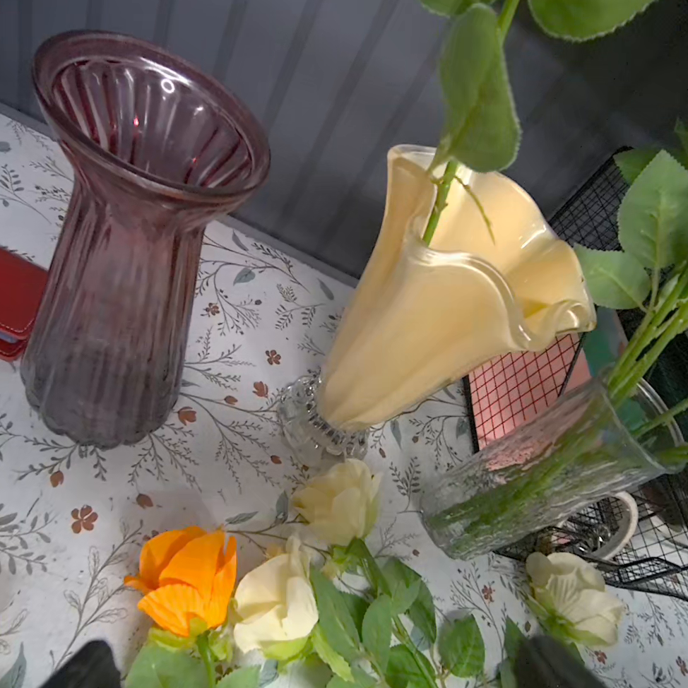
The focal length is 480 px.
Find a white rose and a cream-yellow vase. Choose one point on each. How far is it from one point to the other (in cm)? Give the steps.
White rose: at (335, 503), depth: about 34.2 cm
Cream-yellow vase: at (481, 297), depth: about 24.3 cm
Gap across the image: about 13.9 cm
Depth gap = 34.2 - 24.3 = 9.9 cm
Total distance = sqrt(gap across the image^2 + depth gap^2) = sqrt(13.9^2 + 9.9^2) = 17.1 cm
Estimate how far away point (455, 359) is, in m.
0.282
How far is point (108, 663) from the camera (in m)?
0.091
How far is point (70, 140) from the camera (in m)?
0.176
